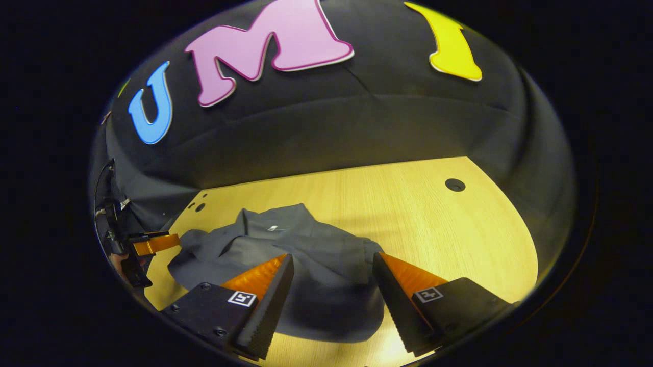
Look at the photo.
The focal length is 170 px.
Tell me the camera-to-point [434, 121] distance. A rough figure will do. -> 30 centimetres
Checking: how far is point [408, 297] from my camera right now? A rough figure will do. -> 7 centimetres
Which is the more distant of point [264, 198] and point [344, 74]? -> point [264, 198]
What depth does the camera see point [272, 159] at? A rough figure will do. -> 43 centimetres
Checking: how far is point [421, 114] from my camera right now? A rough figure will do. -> 29 centimetres
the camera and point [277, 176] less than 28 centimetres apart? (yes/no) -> no
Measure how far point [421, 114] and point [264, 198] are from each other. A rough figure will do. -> 48 centimetres
